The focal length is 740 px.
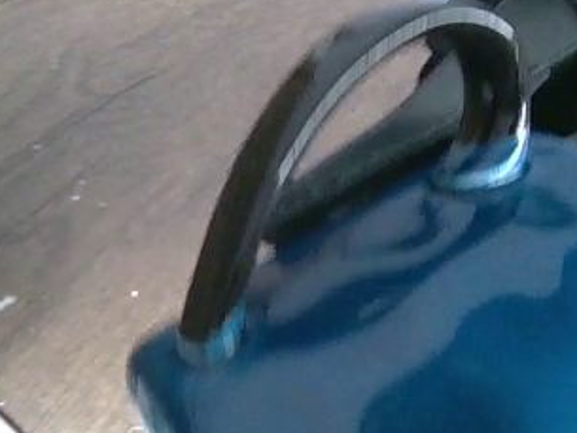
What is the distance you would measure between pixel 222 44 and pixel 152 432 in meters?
0.347

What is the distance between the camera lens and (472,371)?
0.106 m

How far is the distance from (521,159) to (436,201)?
1.6cm

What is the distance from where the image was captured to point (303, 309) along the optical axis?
11.4 centimetres

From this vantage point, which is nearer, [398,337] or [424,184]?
[398,337]

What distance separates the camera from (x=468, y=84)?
12.4 centimetres

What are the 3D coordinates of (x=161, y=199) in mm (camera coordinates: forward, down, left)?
(357, -8, 62)

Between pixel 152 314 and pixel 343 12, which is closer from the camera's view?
pixel 152 314

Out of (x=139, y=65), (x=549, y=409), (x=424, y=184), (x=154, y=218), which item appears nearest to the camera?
(x=549, y=409)

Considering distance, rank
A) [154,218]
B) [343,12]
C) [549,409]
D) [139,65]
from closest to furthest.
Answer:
[549,409] < [154,218] < [139,65] < [343,12]

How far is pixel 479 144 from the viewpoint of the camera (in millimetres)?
126

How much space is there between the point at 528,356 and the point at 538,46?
7.5 centimetres

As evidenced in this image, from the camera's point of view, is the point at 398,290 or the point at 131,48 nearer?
the point at 398,290

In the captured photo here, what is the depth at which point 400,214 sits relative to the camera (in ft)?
0.417

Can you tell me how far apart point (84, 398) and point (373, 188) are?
19.2 centimetres

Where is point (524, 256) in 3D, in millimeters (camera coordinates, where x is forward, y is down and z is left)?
(117, 6, -36)

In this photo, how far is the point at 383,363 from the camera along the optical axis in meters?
0.107

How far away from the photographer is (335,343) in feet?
0.360

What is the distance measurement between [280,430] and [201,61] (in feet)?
1.105

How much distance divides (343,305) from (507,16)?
0.081 m

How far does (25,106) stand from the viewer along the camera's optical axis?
321mm

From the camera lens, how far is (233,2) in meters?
0.455

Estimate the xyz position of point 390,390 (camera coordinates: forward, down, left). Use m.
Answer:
(0.105, 0.024, -0.014)
